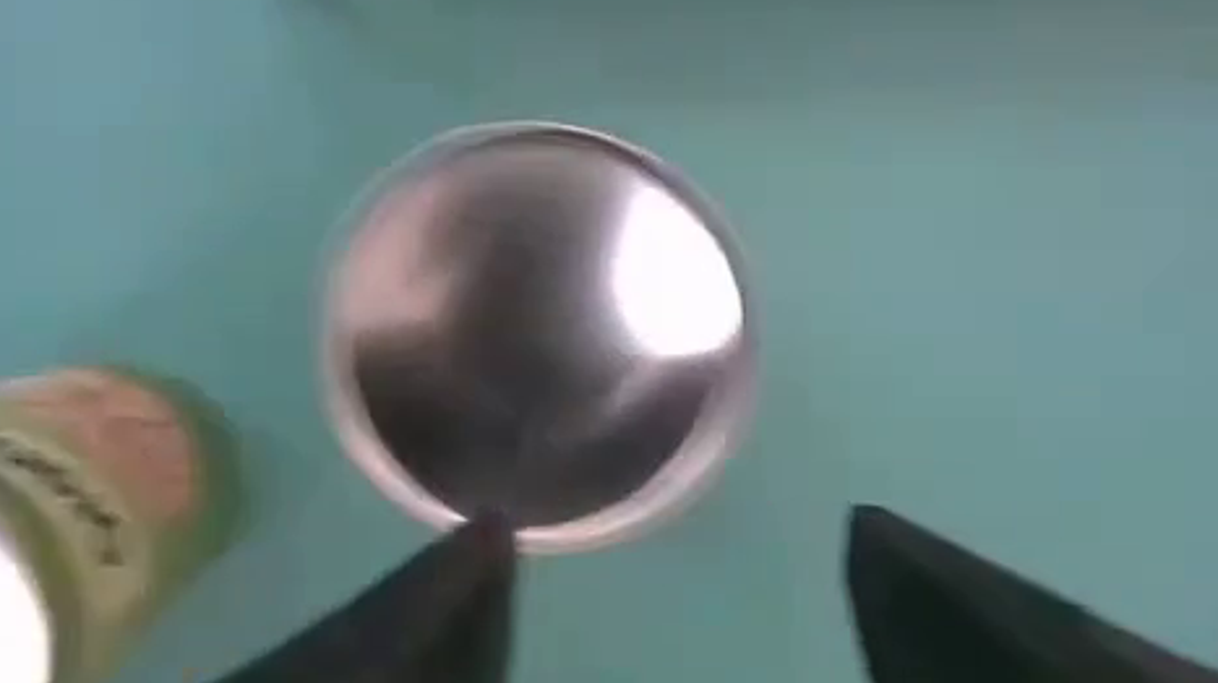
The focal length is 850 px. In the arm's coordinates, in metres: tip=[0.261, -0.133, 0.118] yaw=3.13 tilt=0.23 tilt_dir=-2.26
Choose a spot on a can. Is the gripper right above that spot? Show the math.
Can: pixel (1, 514)
Spot straight below the gripper: (648, 487)
Gap right in the image ≈ -0.103 m
Gap up in the image ≈ -0.005 m
Image right, in the arm's axes = (cos(yaw), sin(yaw)) = (cos(3.13), sin(3.13)) = (-1.000, 0.012)
Image up, in the arm's axes = (-sin(yaw), cos(yaw)) = (-0.012, -1.000)
Move = gap right * image right + gap up * image up = -0.103 * (-1.000, 0.012) + (-0.005) * (-0.012, -1.000) = (0.103, 0.004) m
Goal = tip + move = (0.261, -0.133) + (0.103, 0.004) = (0.364, -0.129) m
Distance to move = sqrt(0.103^2 + 0.004^2) = 0.103 m
Lined up (within 0.02 m)? 0.103 >= 0.02, so no
